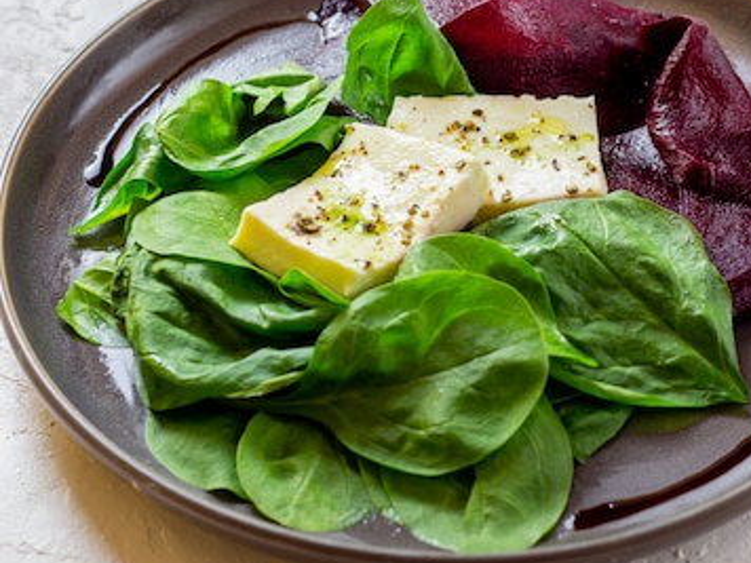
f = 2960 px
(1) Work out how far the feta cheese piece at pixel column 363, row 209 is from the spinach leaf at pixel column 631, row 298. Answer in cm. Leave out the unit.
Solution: 6
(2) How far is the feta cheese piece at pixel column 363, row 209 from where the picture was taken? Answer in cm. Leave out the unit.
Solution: 67
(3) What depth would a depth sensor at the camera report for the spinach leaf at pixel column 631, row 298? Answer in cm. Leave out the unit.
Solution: 66
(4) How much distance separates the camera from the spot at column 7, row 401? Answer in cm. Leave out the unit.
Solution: 70
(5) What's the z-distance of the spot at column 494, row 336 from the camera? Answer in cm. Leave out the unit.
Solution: 64
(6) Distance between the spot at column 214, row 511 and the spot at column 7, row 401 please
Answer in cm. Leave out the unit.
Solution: 10
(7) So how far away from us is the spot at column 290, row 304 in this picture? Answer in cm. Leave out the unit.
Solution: 66
